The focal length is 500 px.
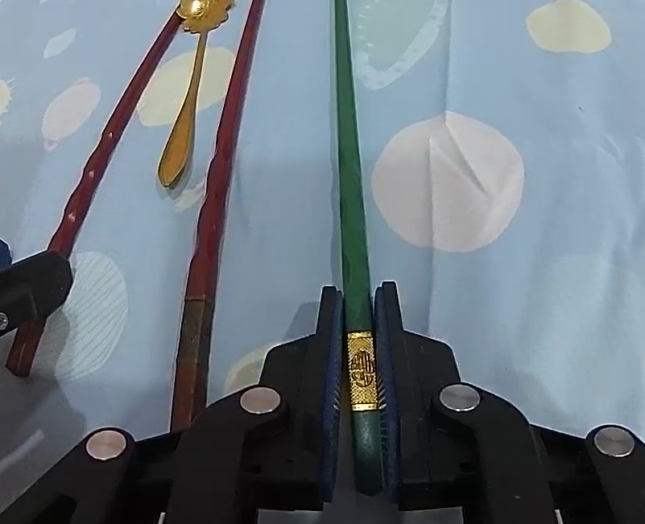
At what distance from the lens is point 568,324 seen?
11.3 centimetres

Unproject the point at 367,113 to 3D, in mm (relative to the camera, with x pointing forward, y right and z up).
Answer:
(160, 15, 49)

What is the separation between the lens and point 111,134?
18.5cm

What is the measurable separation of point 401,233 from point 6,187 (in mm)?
171

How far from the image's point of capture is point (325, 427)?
78 millimetres

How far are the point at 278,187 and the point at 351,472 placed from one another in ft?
0.286

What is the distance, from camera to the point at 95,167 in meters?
0.179

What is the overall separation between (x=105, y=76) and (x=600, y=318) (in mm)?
222

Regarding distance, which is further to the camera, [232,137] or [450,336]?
[232,137]

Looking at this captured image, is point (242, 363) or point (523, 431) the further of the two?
point (242, 363)

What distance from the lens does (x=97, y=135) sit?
0.617ft

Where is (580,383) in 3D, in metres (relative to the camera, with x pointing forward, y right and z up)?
(0.106, 0.060, -0.031)

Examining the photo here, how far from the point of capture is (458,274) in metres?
0.128

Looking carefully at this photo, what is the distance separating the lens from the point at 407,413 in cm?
7.8

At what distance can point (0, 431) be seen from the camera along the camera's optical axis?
5.28 inches

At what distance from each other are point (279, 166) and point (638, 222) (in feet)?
0.363

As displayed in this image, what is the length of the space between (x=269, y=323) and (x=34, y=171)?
134 mm

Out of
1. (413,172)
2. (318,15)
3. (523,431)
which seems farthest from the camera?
(318,15)

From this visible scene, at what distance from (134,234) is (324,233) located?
0.065m

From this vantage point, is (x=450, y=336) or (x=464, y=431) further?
(x=450, y=336)

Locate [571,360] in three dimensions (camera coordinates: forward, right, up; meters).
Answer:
(0.109, 0.059, -0.026)

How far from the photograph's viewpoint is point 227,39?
0.198 m

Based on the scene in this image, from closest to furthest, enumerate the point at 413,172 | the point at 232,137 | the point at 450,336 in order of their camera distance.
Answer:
the point at 450,336 < the point at 413,172 < the point at 232,137
